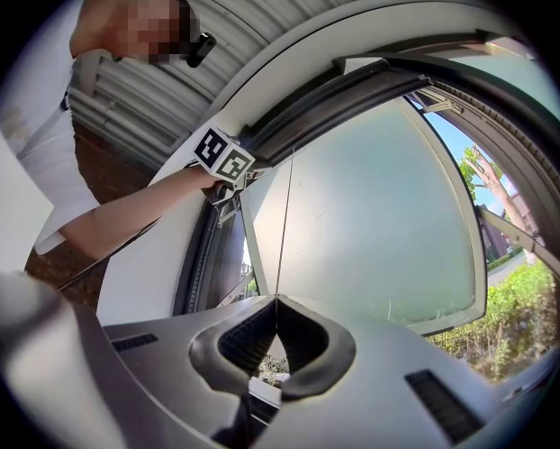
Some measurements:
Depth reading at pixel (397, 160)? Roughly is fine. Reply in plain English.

Looking through the camera, pixel (397, 160) is about 32 cm away.

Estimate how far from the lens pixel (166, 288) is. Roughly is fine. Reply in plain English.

The distance between the lens and pixel (166, 288) is 35 cm.

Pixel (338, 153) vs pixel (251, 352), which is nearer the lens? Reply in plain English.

Of pixel (338, 153) and pixel (251, 352), the shallower in depth is pixel (251, 352).

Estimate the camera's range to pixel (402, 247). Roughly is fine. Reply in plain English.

Pixel (402, 247) lies at roughly 31 cm from the camera.

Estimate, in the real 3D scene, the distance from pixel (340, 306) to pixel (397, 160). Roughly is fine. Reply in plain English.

The direct distance between pixel (340, 306) and pixel (397, 160) works out to 50 cm.

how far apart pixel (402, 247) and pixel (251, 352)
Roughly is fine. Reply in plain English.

Pixel (402, 247) and pixel (251, 352) are 44 cm apart.

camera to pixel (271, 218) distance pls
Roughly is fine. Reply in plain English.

Pixel (271, 218) has a depth from the camera of 60 cm.

